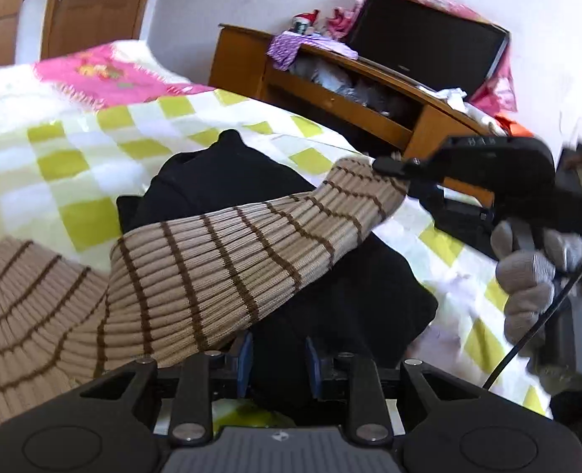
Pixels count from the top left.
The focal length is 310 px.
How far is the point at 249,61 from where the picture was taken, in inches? I'd estimate 45.0in.
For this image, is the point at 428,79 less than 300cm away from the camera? Yes.
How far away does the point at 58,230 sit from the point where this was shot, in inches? About 8.3in from the camera.
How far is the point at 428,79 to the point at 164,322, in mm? It's about 1301mm.
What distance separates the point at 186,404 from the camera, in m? It's 0.064m away.
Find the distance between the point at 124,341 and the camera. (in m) It's about 0.136m away.
